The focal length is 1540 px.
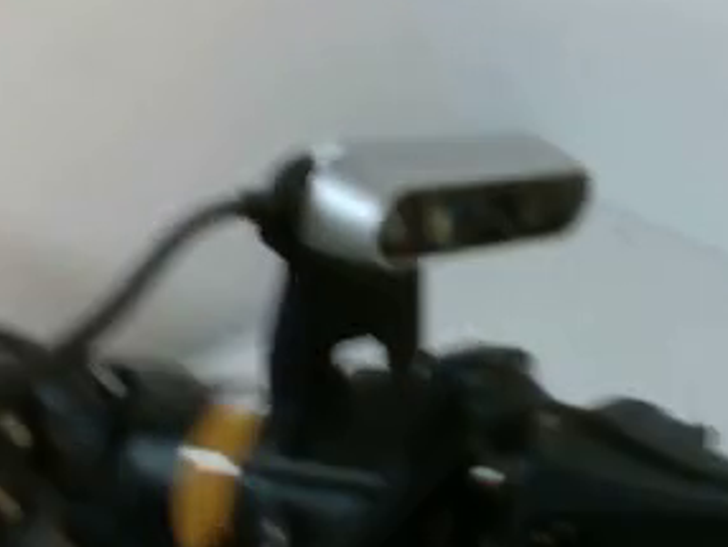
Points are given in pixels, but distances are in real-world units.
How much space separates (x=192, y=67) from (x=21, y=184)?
5.68 inches

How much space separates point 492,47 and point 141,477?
0.823 metres

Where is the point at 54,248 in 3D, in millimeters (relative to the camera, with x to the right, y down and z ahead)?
(-221, -17, 1125)

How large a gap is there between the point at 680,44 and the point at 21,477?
0.645 m

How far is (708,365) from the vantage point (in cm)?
90.9

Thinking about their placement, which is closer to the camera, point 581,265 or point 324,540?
point 324,540

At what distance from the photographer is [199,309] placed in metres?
1.186

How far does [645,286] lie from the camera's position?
1.027 m

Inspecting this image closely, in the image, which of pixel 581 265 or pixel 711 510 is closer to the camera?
pixel 711 510

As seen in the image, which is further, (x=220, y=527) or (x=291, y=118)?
(x=291, y=118)

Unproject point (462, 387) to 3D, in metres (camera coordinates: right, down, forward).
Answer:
(0.021, 0.024, 0.322)

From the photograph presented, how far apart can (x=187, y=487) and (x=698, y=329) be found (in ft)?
2.135

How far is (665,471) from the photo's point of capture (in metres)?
0.299

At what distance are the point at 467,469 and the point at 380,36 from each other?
0.855 m

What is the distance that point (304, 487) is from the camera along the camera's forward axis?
0.328m

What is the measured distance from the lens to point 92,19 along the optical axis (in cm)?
107.0

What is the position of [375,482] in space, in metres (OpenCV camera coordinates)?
(0.002, 0.043, 0.319)

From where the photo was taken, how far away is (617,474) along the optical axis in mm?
298

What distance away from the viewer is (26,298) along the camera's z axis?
1132 millimetres

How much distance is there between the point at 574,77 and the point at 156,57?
0.289 meters

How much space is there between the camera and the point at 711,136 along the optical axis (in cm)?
95.8
